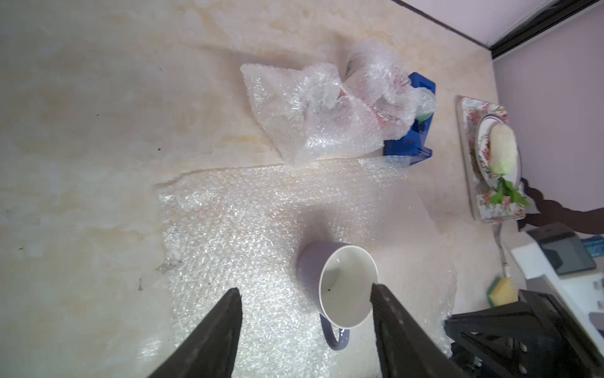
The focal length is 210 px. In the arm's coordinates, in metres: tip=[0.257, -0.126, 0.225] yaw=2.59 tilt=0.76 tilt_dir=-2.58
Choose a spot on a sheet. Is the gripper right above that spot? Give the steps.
Sheet: at (245, 236)
Going straight down, the gripper lands at: (243, 253)
Gap right in the picture ≈ 0.002 m
Gap up in the picture ≈ 0.022 m
Picture right, in the arm's axes = (cos(yaw), sin(yaw)) = (cos(2.59), sin(2.59)) = (-0.852, 0.524)
Picture up, in the arm's axes = (-sin(yaw), cos(yaw)) = (-0.524, -0.852)
Move = gap right × picture right + gap up × picture up = 0.002 × (-0.852, 0.524) + 0.022 × (-0.524, -0.852) = (-0.013, -0.018) m
Target = tip + move = (0.257, -0.126) + (-0.013, -0.018) = (0.244, -0.144) m
Length of the move = √((-0.013)² + (-0.018)²) = 0.022 m
Lined up (within 0.02 m)? 0.022 ≥ 0.02, so no
